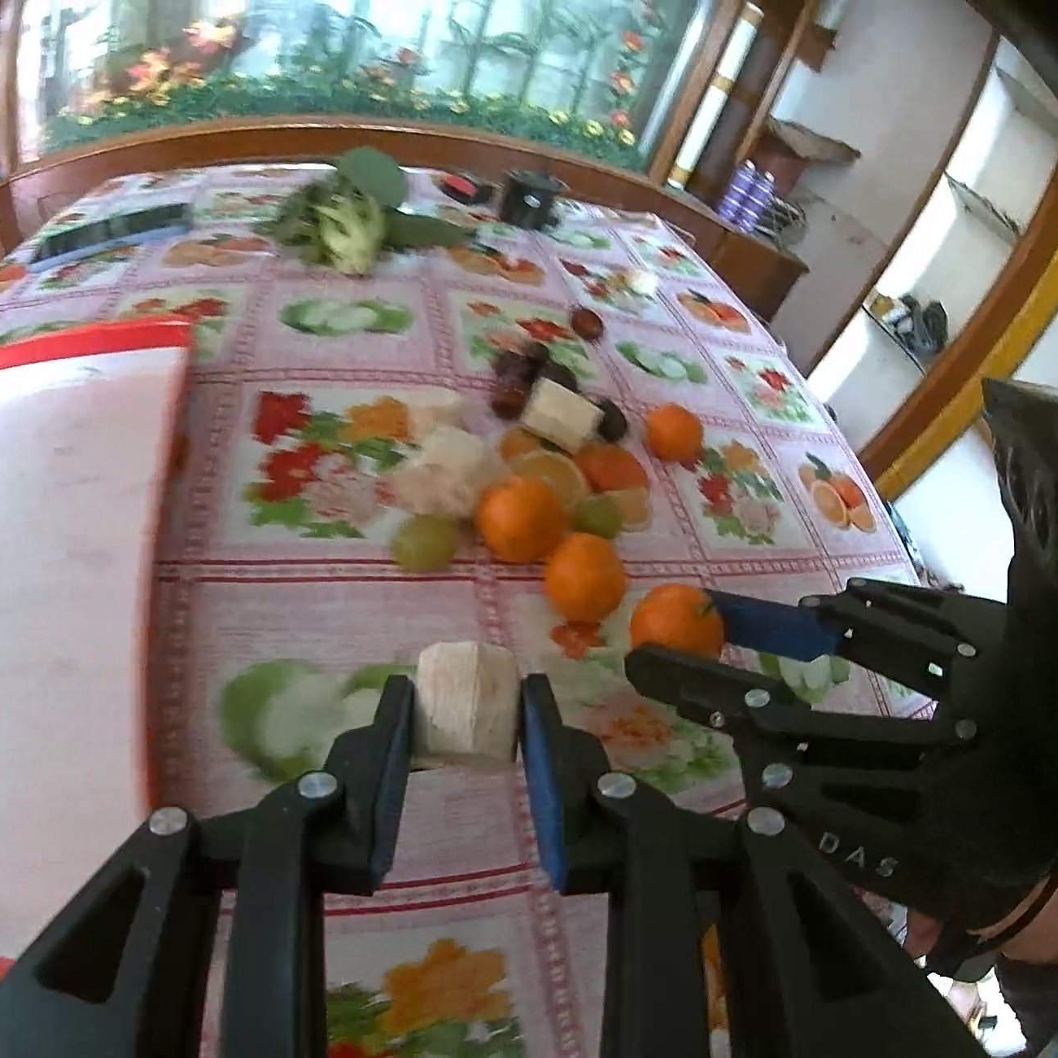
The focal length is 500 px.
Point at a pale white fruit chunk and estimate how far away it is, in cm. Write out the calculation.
Location: (466, 706)
Opposite edges: (466, 765), (469, 640)
Apparent size = √((469 - 466)² + (765 - 640)²) = 125 px
Real size ≈ 2.7 cm
Distance = focal length × real size / apparent size = 500 × 2.7 / 125 = 10.8 cm
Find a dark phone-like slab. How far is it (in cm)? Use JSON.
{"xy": [114, 225], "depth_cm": 30.5}
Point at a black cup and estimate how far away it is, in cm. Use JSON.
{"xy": [527, 196], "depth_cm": 42.4}
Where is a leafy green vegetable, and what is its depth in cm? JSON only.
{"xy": [350, 216], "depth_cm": 30.5}
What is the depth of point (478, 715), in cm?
10.3
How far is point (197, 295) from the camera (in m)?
0.275
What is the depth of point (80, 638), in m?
0.146
